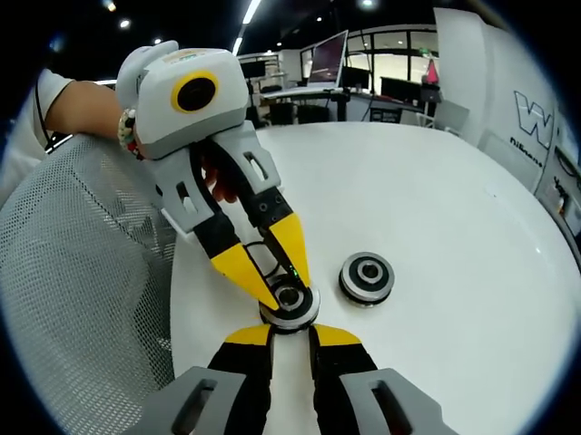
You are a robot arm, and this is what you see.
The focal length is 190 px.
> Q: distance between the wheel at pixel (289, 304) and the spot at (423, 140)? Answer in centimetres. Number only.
63.7
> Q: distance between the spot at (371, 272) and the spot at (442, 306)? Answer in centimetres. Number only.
8.1
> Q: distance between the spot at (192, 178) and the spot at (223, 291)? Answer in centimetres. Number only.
9.4
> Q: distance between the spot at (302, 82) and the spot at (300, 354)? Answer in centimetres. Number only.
460.4
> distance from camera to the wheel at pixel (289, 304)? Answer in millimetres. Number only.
121
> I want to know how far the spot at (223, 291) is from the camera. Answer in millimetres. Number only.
148
